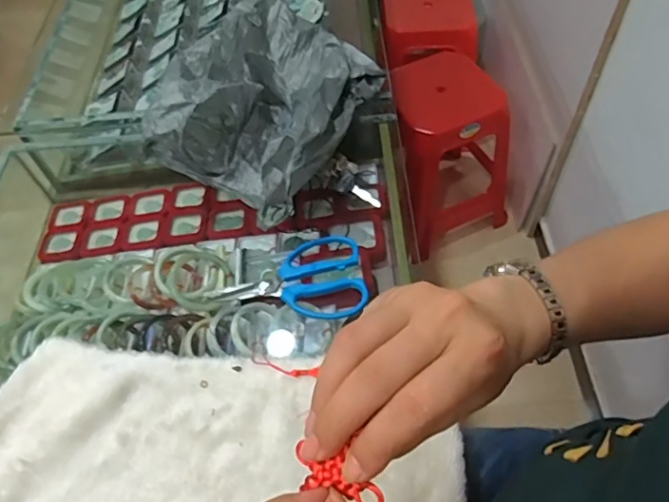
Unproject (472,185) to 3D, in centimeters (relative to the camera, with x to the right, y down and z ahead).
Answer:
(49.6, -23.4, 192.3)

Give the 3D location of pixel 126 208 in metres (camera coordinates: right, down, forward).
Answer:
(-0.322, -0.066, 0.849)

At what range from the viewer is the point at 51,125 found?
81.8cm

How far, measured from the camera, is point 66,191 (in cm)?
92.1

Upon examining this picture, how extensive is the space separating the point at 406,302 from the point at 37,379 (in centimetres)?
47.2

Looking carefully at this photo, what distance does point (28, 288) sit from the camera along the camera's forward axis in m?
0.743

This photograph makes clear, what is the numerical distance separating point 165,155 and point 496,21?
1497mm

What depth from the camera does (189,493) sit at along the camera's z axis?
0.502m

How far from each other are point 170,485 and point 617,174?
3.661 ft

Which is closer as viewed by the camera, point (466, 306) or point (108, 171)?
point (466, 306)

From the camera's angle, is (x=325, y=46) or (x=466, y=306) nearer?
(x=466, y=306)

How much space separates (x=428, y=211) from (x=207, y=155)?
1.016 m

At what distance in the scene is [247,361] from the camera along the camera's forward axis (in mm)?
565

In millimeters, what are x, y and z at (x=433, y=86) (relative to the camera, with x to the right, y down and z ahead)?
(269, -444, 1449)

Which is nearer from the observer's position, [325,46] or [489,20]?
[325,46]

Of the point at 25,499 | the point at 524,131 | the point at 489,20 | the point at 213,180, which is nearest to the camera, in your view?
the point at 25,499

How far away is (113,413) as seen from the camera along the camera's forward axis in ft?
1.795

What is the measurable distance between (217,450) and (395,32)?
4.651 feet

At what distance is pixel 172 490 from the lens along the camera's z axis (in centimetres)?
50.5

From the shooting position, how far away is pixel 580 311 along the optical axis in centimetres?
31.6

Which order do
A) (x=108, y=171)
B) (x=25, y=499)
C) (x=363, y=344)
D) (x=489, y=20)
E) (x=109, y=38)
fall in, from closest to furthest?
(x=363, y=344) → (x=25, y=499) → (x=108, y=171) → (x=109, y=38) → (x=489, y=20)

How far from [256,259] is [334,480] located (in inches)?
20.52

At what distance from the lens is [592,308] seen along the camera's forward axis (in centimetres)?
32.1
